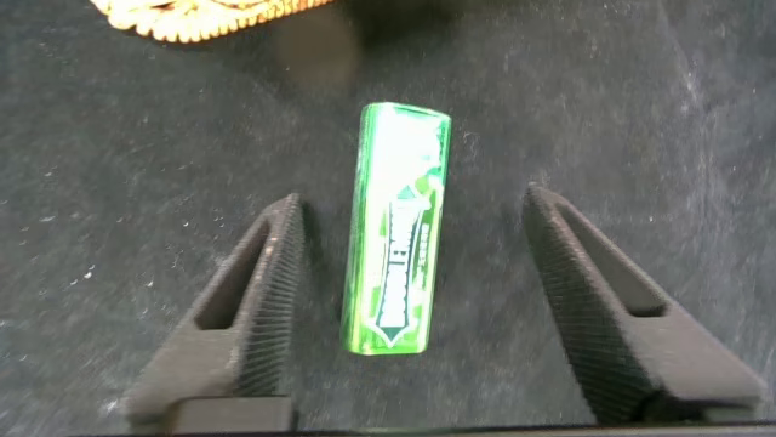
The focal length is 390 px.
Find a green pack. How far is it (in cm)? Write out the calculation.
Location: (405, 131)
Edge pixels: (382, 354), (408, 106)
Span in the image = √((408 - 382)² + (354 - 106)²) = 249 px
True span ≈ 7.3 cm
Distance = focal length × true span / span in the image = 390 × 7.3 / 249 = 11.4 cm
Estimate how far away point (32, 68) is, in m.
0.105
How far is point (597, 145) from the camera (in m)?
0.175
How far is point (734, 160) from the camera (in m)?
0.208
